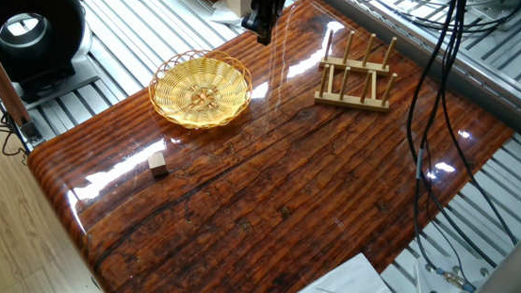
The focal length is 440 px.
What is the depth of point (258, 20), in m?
0.673
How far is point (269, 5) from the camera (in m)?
0.672
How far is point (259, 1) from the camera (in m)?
0.651
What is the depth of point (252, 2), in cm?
65.8
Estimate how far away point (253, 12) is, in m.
0.662
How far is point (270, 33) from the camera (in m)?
0.748
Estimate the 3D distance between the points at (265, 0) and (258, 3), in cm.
1.1
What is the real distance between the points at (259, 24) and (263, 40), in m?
0.077
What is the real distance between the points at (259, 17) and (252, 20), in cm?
4.9
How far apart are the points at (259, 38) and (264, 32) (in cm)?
4.1
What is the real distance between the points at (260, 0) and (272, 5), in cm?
2.8
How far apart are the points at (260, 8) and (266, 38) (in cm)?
9.6
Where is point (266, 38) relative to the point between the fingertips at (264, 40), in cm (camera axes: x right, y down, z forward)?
0.3, -0.1, -1.9
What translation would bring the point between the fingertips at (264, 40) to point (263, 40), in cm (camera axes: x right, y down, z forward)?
-0.2, 0.4, -2.0
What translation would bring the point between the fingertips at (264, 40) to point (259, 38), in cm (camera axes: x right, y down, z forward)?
-0.9, -0.1, -2.0
